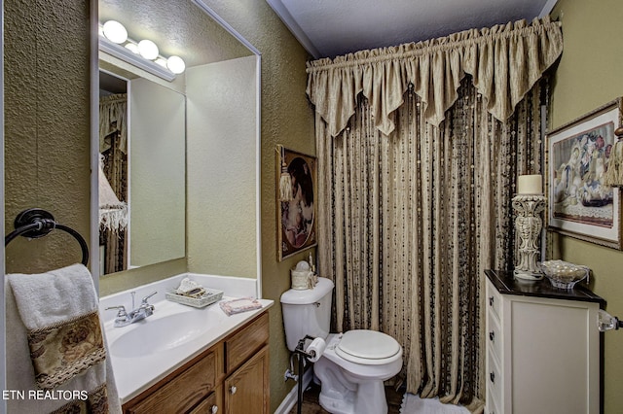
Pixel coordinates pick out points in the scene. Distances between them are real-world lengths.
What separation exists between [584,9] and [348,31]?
1.36 meters

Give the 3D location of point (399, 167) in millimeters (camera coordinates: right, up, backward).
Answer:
(688, 308, -2369)

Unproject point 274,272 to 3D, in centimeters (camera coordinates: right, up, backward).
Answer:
(-23, -42, -193)

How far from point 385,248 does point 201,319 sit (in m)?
1.48

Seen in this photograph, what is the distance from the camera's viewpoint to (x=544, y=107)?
2.06 m

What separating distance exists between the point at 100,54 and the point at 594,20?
2355 mm

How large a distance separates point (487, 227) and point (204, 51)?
2.14 metres

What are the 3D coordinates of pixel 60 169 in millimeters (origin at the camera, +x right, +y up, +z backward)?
(-659, 99, -798)

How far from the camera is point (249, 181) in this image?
5.76 ft

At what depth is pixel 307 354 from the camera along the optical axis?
1.80 m

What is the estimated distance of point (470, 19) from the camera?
7.00 ft

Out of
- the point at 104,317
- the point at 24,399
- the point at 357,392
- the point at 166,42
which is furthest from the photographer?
the point at 357,392

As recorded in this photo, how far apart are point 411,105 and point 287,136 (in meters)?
1.00

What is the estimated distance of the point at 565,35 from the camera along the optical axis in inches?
71.6

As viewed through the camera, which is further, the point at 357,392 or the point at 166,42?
the point at 357,392

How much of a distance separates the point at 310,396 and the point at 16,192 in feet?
7.36

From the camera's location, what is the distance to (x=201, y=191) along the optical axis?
187 cm

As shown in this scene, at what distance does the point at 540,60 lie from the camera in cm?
193

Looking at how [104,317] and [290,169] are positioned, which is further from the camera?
[290,169]

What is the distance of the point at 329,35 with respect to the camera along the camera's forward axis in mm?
2326

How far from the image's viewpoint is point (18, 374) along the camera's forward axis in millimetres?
627

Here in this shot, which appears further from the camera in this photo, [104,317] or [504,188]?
[504,188]

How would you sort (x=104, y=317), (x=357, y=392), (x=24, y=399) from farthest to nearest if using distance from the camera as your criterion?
1. (x=357, y=392)
2. (x=104, y=317)
3. (x=24, y=399)
